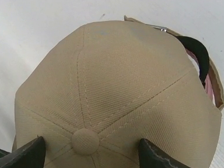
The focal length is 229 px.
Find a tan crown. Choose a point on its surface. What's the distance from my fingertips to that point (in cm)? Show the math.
Where the fingertips would meet: pixel (91, 143), depth ≈ 14.9 cm
Tan crown: pixel (112, 91), depth ≈ 13.5 cm
Forward = object depth - fingertip depth = 13.5 - 14.9 = -1.4 cm
Right of the fingertips ≈ 1.3 cm
Down from the fingertips ≈ -3.2 cm
Total distance = √(forward² + right² + down²) = √((-1.4)² + 1.3² + (-3.2)²) = 3.7 cm
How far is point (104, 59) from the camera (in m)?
0.140
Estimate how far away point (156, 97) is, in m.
0.135
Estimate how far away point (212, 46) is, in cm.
39.0
